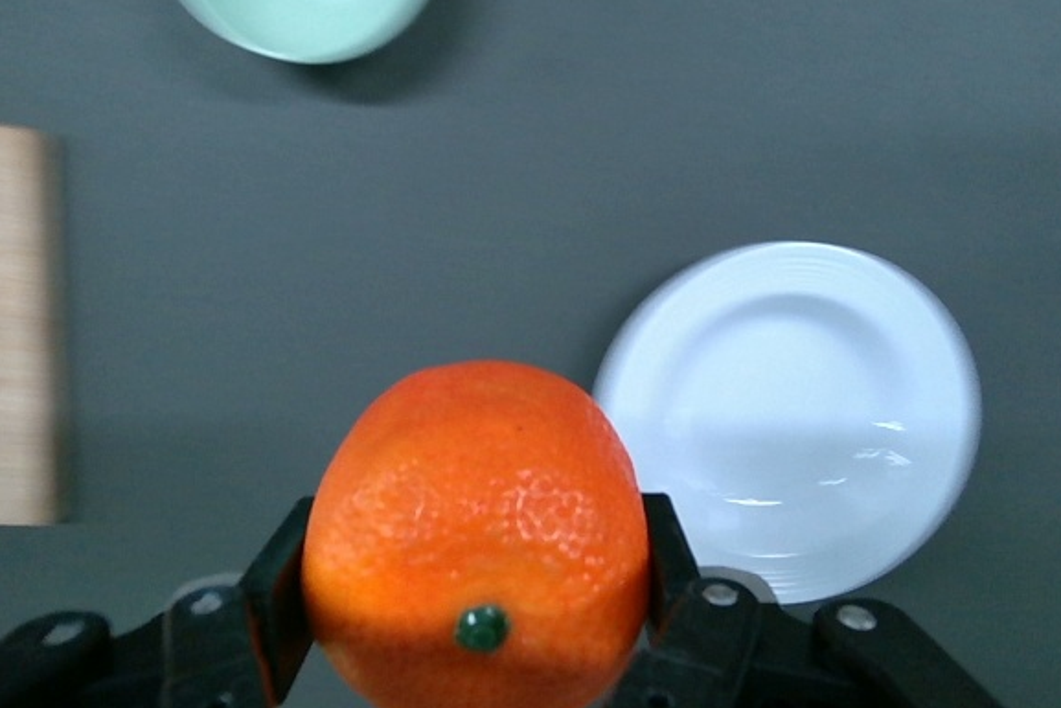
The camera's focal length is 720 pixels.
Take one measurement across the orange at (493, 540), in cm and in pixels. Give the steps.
Physical size ~ 6.1 cm
Edges: (306, 540), (646, 540)
Size in the image = 646 - 306 = 340 px
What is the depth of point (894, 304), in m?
0.422
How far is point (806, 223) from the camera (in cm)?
43.7
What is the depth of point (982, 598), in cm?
47.4
